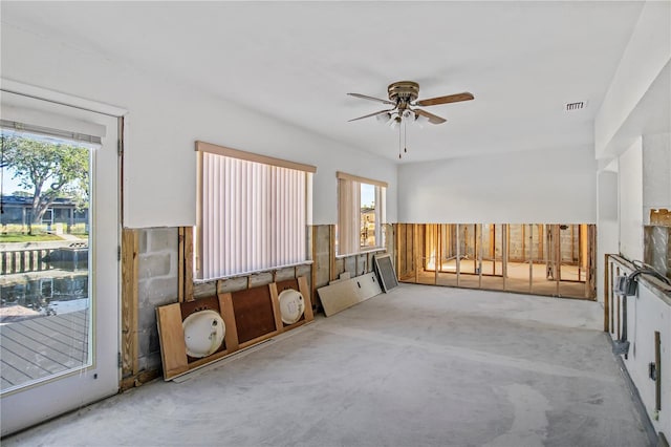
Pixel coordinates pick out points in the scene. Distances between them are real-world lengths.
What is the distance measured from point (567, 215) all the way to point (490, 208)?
1288mm

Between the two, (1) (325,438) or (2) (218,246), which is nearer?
(1) (325,438)

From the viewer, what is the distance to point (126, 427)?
241cm

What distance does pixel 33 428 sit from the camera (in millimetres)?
2385

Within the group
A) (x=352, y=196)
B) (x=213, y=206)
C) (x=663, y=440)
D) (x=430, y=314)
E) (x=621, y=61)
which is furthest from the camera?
(x=352, y=196)

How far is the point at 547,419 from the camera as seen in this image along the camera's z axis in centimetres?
249

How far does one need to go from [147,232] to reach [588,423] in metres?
3.69

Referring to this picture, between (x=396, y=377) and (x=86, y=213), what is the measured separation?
290 cm

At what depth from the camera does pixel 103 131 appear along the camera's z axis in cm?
281

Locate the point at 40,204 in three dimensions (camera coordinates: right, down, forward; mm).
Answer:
(-2131, -140, 2570)

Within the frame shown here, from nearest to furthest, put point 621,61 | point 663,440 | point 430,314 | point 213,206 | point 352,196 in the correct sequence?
point 663,440 < point 621,61 < point 213,206 < point 430,314 < point 352,196

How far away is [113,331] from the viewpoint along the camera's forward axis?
2.89 m

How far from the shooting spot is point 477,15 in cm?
221

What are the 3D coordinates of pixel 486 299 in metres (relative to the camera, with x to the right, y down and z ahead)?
(2.65, 1.33, 6.23)

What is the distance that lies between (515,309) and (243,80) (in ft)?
16.6

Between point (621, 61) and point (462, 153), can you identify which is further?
point (462, 153)

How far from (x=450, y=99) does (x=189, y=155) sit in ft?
8.13

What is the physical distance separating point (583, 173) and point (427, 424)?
567 cm

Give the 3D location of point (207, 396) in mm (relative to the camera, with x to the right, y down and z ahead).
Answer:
(-1020, 1369, 2826)

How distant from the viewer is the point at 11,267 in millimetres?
2396

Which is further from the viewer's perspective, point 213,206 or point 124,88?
point 213,206

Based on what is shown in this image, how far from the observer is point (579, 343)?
399 cm

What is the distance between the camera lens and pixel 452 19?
7.41ft
